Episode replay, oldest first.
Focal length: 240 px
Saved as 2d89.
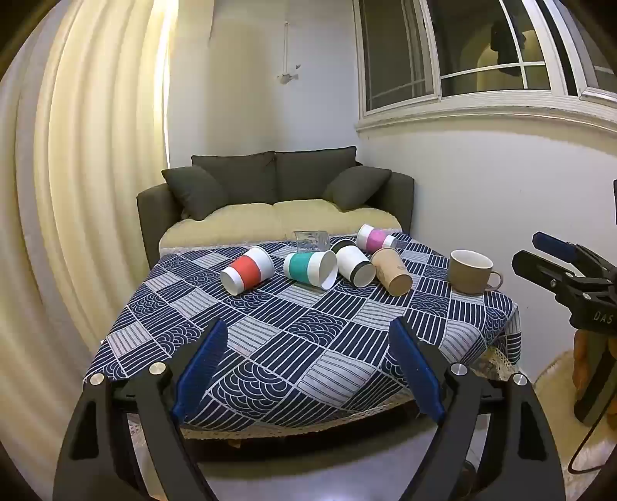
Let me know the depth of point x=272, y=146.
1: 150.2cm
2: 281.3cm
1
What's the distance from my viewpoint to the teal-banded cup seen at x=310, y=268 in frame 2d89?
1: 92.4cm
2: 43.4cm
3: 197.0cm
2
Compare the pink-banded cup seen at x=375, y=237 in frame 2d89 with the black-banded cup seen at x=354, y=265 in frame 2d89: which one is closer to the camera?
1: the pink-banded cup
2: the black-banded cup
2
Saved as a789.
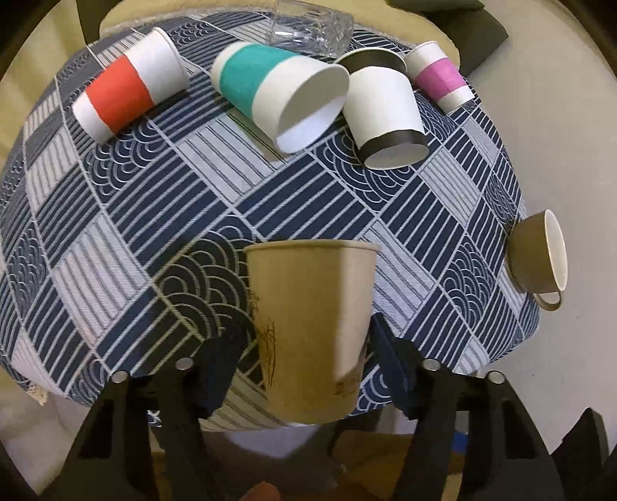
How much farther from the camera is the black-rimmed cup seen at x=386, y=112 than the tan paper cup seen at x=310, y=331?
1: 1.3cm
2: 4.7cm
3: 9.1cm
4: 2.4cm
2
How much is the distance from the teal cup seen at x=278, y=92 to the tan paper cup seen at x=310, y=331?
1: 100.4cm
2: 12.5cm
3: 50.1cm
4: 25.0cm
2
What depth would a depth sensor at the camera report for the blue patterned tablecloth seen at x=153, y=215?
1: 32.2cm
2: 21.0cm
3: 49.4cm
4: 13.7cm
4
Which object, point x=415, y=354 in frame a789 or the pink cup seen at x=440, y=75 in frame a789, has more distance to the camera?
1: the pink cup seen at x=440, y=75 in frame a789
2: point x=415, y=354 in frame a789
1
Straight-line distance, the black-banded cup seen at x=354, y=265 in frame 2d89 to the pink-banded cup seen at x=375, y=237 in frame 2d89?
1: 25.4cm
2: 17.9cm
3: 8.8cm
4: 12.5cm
2
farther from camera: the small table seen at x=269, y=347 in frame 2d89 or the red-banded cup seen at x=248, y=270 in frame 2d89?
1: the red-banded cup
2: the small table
1
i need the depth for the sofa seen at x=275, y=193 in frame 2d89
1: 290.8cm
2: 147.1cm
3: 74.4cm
2
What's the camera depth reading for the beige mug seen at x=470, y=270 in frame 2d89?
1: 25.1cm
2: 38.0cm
2
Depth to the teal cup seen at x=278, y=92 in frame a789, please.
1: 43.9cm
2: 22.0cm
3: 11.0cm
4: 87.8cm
3
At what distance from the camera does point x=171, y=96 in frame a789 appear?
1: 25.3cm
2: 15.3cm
2
